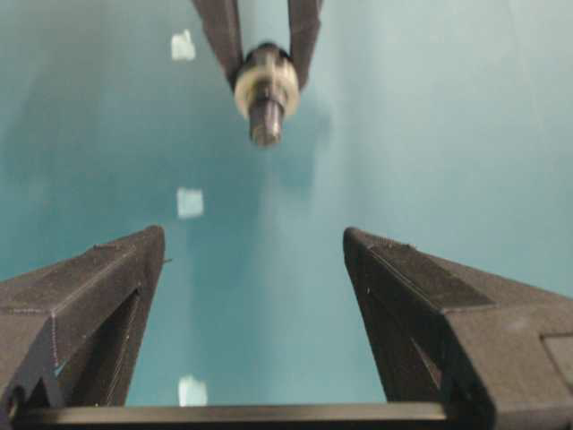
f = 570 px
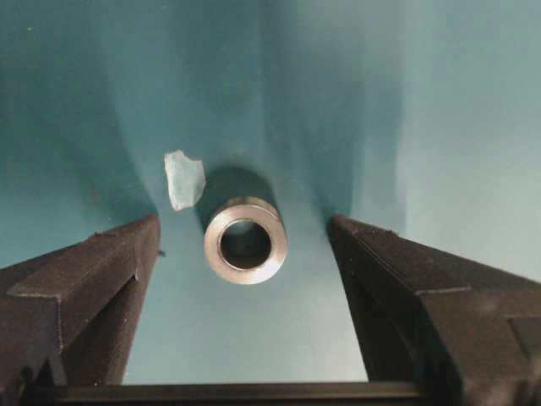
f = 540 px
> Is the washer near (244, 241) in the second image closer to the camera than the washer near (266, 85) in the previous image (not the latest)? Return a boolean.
True
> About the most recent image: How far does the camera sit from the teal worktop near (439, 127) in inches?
6.5 inches.
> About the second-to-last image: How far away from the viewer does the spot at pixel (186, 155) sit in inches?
11.5 inches.
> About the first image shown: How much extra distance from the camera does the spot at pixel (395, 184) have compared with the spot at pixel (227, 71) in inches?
2.4 inches.
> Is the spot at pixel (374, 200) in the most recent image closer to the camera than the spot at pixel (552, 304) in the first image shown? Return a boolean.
False
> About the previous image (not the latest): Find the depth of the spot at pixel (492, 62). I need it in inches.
12.7 inches.
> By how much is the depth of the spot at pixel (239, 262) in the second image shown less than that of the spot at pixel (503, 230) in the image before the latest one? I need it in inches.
4.8 inches.
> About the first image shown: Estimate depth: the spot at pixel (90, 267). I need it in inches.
4.3 inches.
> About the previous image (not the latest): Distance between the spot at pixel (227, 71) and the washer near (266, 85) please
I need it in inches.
0.9 inches.
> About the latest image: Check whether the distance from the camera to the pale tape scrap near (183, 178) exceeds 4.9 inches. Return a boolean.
True
